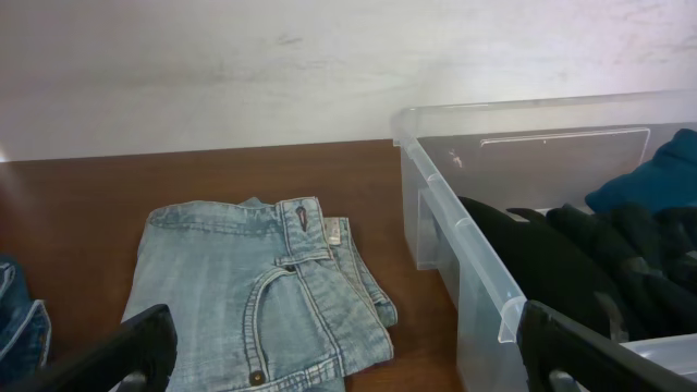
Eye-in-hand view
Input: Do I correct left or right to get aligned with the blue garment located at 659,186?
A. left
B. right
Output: B
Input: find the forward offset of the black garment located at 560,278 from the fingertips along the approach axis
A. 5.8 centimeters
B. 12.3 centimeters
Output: B
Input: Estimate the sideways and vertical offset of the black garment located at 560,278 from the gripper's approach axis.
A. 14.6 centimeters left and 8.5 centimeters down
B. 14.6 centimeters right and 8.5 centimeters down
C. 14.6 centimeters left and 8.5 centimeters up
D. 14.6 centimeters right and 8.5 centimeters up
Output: B
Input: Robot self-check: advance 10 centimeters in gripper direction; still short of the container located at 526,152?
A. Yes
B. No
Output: A
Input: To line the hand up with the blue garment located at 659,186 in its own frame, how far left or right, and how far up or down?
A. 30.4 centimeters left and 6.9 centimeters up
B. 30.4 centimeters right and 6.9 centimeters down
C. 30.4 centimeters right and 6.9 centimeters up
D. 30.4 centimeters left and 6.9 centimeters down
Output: B
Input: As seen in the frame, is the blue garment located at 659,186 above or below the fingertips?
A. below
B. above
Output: B
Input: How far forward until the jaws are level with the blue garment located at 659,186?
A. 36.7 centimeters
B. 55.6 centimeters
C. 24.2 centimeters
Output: C
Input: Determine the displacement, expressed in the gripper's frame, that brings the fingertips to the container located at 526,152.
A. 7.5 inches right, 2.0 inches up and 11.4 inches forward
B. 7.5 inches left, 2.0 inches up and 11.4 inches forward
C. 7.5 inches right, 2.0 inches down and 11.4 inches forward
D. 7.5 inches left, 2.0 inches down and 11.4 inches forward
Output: C
